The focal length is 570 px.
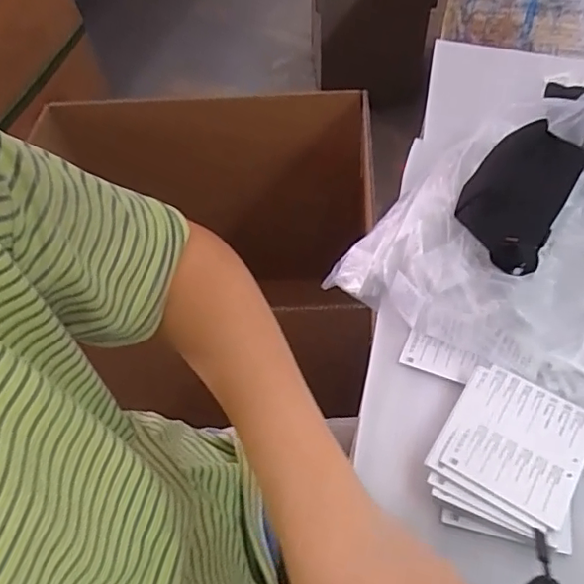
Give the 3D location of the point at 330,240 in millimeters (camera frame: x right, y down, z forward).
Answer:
(92, -125, 1348)

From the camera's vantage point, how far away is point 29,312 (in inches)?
11.25

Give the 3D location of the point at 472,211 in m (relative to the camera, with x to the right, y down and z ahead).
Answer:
(0.168, -0.075, 0.515)

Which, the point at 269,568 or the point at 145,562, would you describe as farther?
the point at 269,568

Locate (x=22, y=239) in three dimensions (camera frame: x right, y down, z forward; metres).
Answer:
(-0.126, -0.025, 0.272)

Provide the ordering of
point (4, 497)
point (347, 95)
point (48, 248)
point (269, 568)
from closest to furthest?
1. point (4, 497)
2. point (48, 248)
3. point (269, 568)
4. point (347, 95)

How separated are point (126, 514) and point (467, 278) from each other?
1.081ft

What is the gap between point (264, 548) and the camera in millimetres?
445

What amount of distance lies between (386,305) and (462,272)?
3.12 inches

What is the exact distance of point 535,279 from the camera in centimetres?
46.1

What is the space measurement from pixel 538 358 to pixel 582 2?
27.15 inches

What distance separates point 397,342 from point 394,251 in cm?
8.7

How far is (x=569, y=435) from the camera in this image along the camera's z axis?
42.7cm

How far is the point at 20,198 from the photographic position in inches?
10.50

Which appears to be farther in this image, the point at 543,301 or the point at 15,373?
the point at 543,301

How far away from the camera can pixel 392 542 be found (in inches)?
11.11

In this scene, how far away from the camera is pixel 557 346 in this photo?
0.473 metres

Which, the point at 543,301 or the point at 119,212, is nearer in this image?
the point at 119,212

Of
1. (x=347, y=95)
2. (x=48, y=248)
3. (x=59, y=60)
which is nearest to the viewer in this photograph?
(x=48, y=248)

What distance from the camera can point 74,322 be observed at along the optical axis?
0.331 m

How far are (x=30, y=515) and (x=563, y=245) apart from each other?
17.80 inches

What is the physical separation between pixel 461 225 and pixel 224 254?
24.4 centimetres

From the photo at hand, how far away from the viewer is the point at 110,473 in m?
0.307
